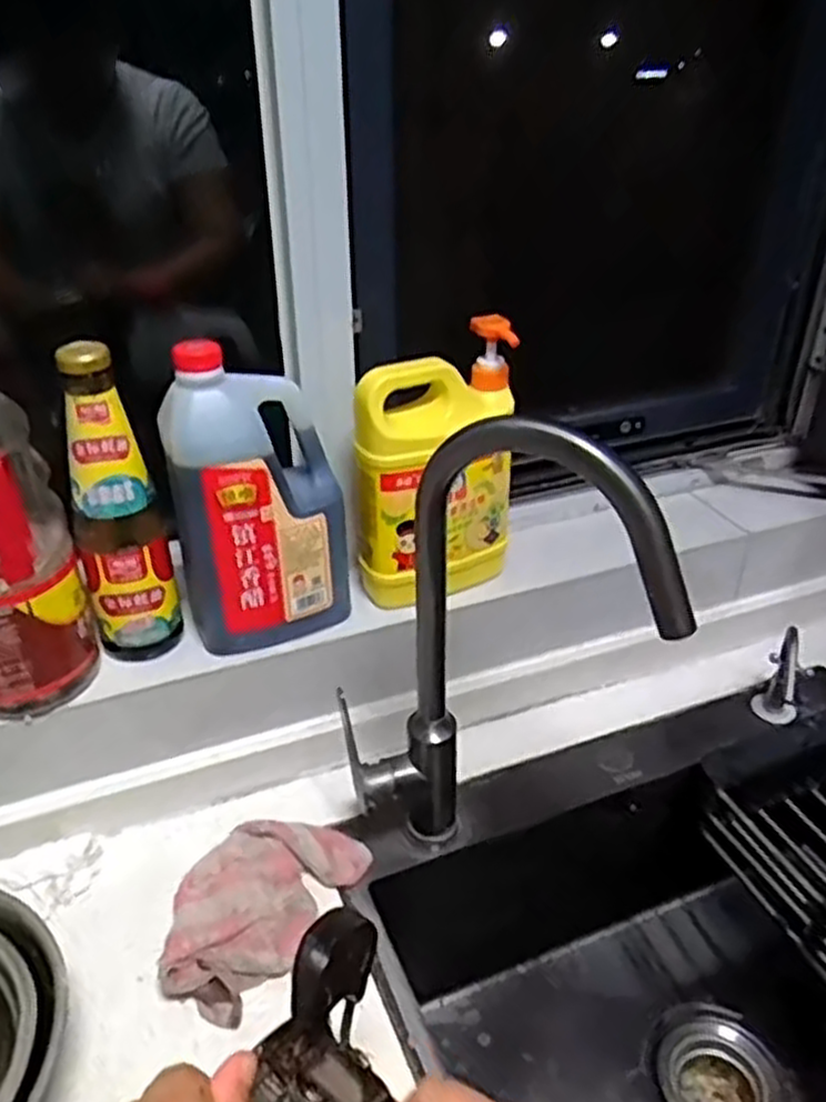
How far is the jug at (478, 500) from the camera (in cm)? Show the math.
Edges: (473, 317), (459, 592)
Real size ≈ 24.8 cm
Size in the image = √((473 - 459)² + (592 - 317)²) = 275 px
Focal length ≈ 850 px
Depth = focal length × real size / size in the image = 850 × 24.8 / 275 = 76.7 cm
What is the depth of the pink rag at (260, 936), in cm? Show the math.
Edges: (313, 825), (179, 999)
Real size ≈ 17.6 cm
Size in the image = √((313 - 179)² + (999 - 825)²) = 220 px
Depth = focal length × real size / size in the image = 850 × 17.6 / 220 = 68.0 cm
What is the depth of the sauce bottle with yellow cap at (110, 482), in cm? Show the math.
Edges: (73, 342), (151, 658)
Real size ≈ 26.4 cm
Size in the image = √((151 - 73)² + (658 - 342)²) = 325 px
Depth = focal length × real size / size in the image = 850 × 26.4 / 325 = 69.0 cm
